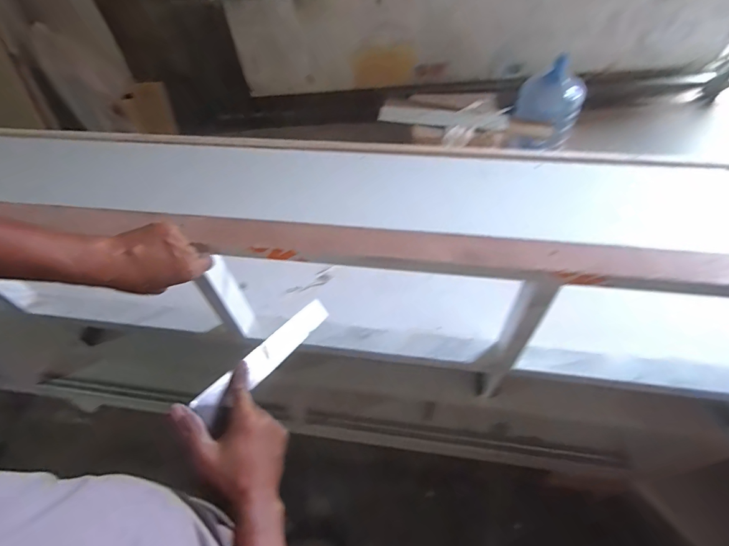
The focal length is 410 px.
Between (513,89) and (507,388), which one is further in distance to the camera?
(513,89)

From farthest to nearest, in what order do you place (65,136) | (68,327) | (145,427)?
(68,327) → (145,427) → (65,136)

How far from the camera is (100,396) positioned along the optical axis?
1530mm

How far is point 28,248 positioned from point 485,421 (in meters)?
1.132

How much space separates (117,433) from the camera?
1509mm

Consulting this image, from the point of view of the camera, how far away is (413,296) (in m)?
0.797

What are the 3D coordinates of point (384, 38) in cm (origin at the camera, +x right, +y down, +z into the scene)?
(10.2, -120.2, 210.7)

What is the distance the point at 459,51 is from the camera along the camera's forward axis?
7.205 feet

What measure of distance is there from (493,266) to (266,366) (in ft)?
1.101

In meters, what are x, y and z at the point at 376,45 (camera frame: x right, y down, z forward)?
(0.064, -1.181, 2.136)

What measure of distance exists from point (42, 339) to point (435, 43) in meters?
2.389

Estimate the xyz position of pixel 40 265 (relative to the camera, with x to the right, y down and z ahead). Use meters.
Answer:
(-0.325, -0.007, 0.407)

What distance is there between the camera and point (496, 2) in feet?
6.635

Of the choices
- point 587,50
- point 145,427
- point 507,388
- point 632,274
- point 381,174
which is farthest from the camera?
point 587,50

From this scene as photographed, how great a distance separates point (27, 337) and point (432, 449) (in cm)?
182.4

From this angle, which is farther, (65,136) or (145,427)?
(145,427)

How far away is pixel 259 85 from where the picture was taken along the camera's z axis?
2.233 metres

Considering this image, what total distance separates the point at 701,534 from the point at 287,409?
134.7cm

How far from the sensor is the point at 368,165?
3.573 feet

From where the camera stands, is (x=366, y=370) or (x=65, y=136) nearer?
(x=366, y=370)

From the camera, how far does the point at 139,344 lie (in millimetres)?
1555

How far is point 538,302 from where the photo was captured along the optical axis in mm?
547

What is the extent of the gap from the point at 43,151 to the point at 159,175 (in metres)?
0.372
